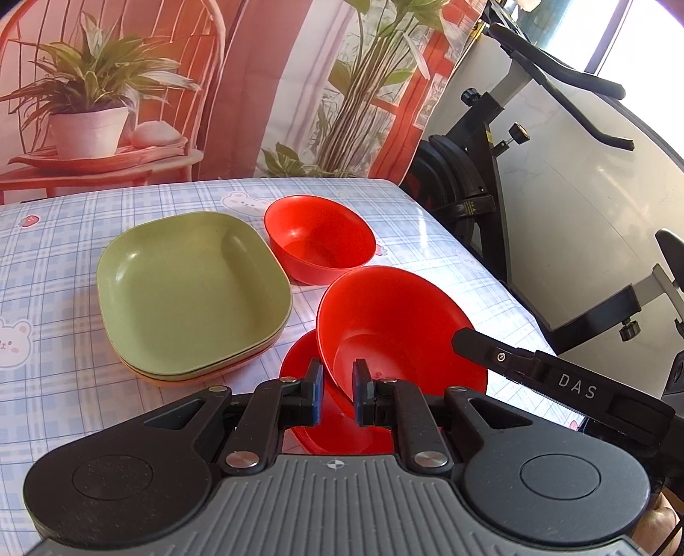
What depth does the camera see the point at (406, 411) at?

about 81 millimeters

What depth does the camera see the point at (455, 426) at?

about 81 millimeters

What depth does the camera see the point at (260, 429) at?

about 71 millimeters

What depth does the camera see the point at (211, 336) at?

about 239 millimeters

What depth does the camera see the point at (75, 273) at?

about 229 millimeters

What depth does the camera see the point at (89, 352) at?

about 193 millimeters

